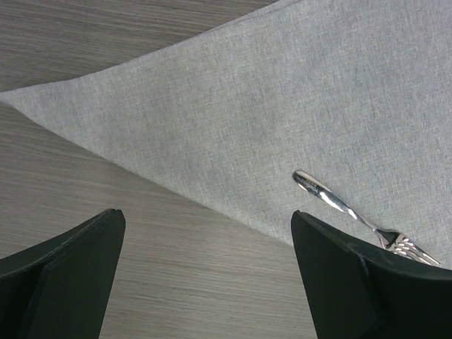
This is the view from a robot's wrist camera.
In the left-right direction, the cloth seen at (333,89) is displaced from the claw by 11.7 centimetres to the right.
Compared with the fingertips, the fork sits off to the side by 18.3 centimetres to the right.
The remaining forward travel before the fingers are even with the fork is 5.6 centimetres.
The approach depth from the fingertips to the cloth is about 15.8 centimetres.
